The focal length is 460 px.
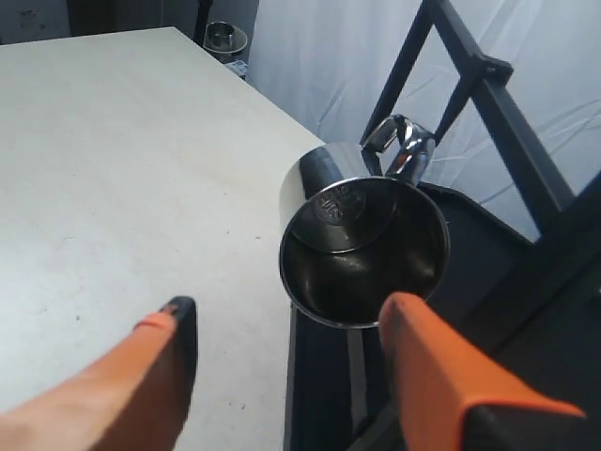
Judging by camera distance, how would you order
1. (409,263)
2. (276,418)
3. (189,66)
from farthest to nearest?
(189,66), (276,418), (409,263)

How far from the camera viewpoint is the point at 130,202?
544 millimetres

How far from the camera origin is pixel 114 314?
43.6 cm

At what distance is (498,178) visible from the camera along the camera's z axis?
64.8cm

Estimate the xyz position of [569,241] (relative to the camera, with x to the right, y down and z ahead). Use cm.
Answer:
(7.6, 1.0, 13.2)

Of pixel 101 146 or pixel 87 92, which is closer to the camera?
pixel 101 146

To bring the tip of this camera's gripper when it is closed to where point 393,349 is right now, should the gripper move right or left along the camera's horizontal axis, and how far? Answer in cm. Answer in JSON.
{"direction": "right", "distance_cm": 2.3}

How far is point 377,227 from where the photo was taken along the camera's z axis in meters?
0.295

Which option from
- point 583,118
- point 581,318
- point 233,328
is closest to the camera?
point 581,318

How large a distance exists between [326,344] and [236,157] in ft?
1.039

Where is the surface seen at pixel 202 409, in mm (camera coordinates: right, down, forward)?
(-82, 172, 395)

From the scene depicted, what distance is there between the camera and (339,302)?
10.47 inches

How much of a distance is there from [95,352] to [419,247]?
0.302m

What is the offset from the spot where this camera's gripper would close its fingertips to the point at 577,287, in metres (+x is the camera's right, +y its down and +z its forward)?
(0.083, -0.008, 0.019)

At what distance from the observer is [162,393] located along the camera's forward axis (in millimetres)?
89

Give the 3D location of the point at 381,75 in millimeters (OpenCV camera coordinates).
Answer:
(127, -200, 713)

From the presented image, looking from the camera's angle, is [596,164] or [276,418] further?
[596,164]

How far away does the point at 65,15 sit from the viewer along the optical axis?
53.69 inches

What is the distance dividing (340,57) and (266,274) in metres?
0.408

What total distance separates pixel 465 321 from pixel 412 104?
1.854ft

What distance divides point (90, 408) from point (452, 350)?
0.207ft

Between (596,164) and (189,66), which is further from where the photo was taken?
(189,66)

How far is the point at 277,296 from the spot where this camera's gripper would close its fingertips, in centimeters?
38.8

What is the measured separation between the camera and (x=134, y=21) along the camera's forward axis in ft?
4.605

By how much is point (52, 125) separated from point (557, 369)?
0.609 metres

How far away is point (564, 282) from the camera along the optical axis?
0.139 meters

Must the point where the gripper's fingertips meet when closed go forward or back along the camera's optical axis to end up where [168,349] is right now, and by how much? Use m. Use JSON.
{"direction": "back", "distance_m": 0.029}
